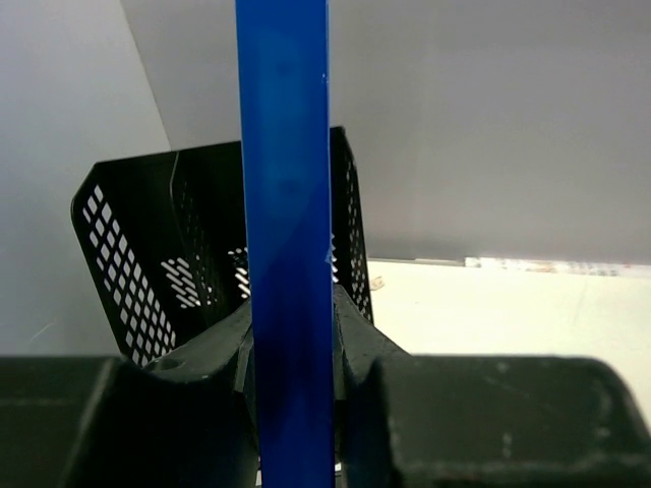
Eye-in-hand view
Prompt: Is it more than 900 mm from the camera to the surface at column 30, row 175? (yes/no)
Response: no

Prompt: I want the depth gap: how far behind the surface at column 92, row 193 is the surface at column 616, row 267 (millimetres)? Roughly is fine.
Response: 228

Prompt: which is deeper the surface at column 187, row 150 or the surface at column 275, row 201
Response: surface at column 187, row 150

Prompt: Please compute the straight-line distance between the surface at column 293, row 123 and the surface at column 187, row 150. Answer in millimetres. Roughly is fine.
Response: 351

